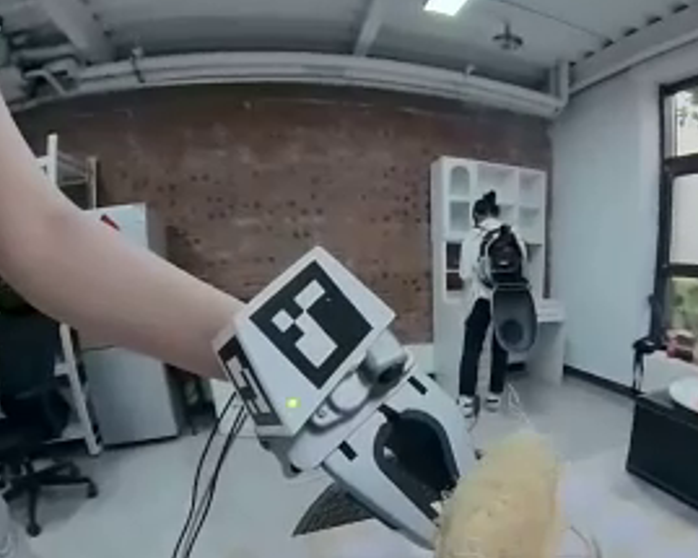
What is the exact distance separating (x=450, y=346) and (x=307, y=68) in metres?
2.374

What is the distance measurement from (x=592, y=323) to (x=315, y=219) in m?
2.482

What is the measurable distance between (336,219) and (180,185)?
1.212 metres

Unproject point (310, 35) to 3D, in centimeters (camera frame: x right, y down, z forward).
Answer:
(-38.2, -190.2, 308.2)

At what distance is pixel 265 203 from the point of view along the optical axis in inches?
126.72

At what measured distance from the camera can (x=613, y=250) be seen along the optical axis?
8.990ft

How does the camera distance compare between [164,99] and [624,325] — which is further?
[164,99]

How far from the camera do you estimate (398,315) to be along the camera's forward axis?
11.056ft

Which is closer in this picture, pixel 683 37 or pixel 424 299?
pixel 683 37

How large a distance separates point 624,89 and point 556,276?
1759mm

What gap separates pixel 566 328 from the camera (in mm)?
3209

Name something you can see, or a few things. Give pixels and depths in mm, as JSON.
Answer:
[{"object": "loofah scrubber", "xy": [494, 497], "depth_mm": 99}]

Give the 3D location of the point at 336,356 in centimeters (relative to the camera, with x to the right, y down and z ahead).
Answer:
(-0.8, 4.1, 21.3)

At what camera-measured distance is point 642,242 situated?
248.1 cm

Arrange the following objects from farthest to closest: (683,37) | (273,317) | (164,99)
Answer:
(164,99) → (683,37) → (273,317)

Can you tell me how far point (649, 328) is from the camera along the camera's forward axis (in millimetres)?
2475

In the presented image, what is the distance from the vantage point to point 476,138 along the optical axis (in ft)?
11.315

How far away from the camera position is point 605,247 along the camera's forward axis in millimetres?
2832
